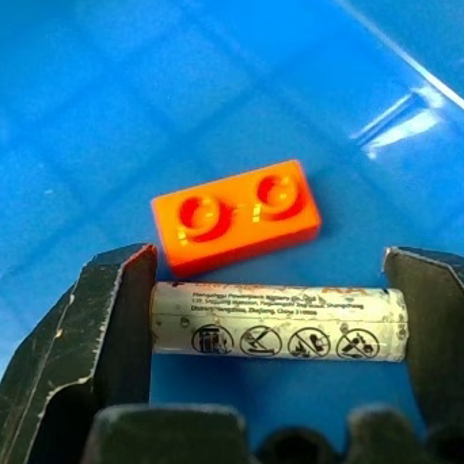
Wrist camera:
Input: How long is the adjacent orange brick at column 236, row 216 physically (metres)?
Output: ~0.03 metres
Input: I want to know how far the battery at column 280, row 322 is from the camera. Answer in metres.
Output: ~0.10 metres
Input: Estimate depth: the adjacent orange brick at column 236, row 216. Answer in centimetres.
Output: ~11 centimetres
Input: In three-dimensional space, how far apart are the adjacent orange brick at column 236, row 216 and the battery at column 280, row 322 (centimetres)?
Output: ~2 centimetres
